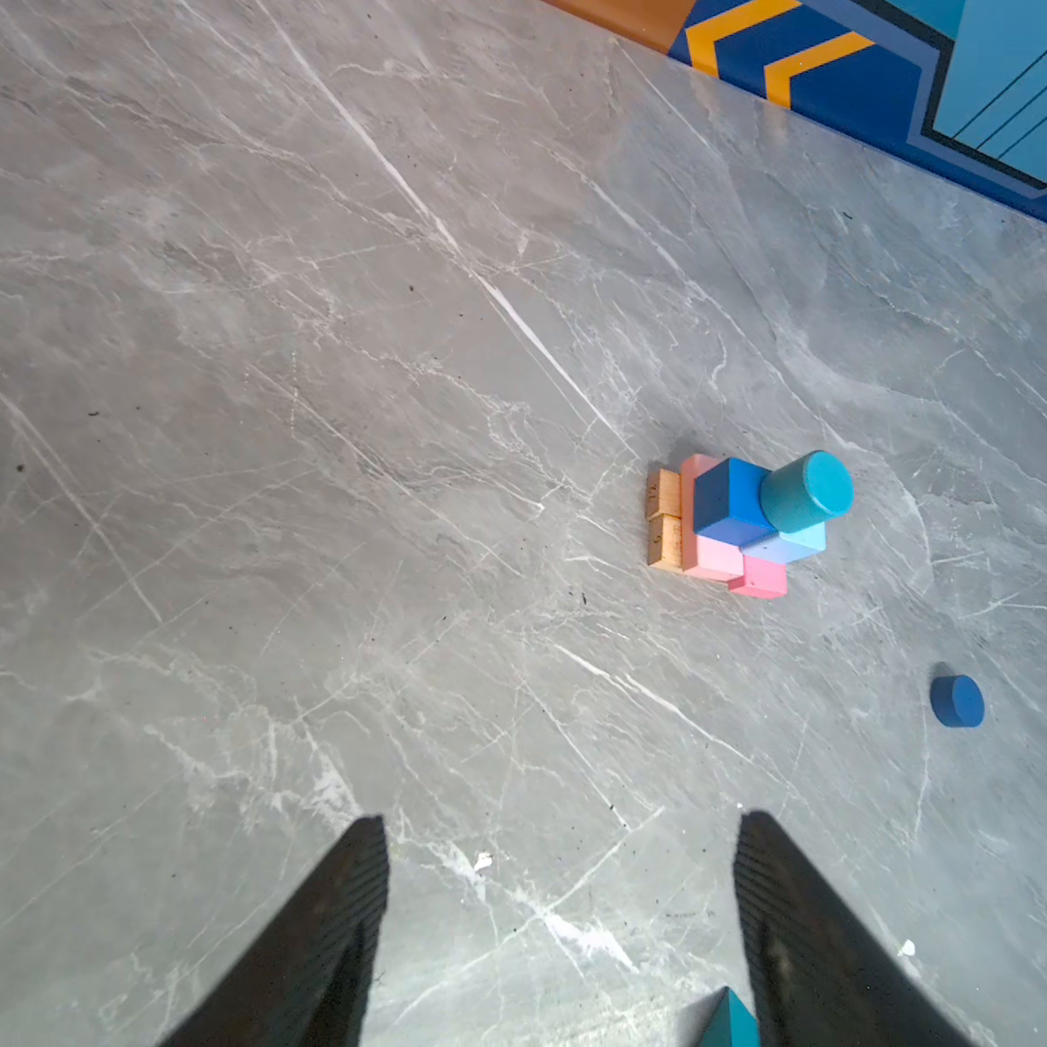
Distance between the dark-blue cube located at <728, 498> and the light-blue cube located at <790, 544> please
Answer in a sentence.
The 3D distance between the dark-blue cube located at <728, 498> and the light-blue cube located at <790, 544> comes to 42 mm.
What length does the teal cylinder located at <805, 489> have? Answer in a sentence.
Measured end to end, the teal cylinder located at <805, 489> is approximately 41 mm.
For this image, determine the depth of the pink bars located at <709, 554>. Answer in a sentence.
Seen from the camera, the pink bars located at <709, 554> lie at a depth of 303 mm.
